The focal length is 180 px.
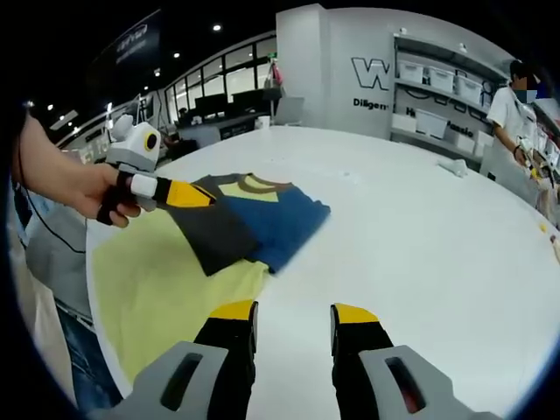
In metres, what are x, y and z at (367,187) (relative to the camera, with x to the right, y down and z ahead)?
(0.171, -0.070, 0.382)

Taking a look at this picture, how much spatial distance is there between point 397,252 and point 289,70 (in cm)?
282.8

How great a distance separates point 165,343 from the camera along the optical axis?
0.439 feet

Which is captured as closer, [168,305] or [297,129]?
[168,305]

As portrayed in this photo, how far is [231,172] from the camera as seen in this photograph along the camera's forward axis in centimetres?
48.1

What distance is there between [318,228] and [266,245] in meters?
0.08

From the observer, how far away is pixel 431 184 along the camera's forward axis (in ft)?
1.34

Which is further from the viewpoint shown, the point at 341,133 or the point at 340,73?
the point at 340,73

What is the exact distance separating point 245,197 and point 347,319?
1.051 feet

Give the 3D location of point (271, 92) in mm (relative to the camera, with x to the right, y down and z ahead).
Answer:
(-271, -1819, 2195)

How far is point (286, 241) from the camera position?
25.3 cm

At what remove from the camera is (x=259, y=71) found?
2.91m

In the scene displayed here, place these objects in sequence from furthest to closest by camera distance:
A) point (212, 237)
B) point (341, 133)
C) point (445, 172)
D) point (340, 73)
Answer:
1. point (340, 73)
2. point (341, 133)
3. point (445, 172)
4. point (212, 237)

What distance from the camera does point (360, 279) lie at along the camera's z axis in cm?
20.3

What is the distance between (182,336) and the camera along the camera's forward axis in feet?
0.47

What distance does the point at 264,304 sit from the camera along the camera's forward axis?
0.18m

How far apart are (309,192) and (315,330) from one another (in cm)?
26.7
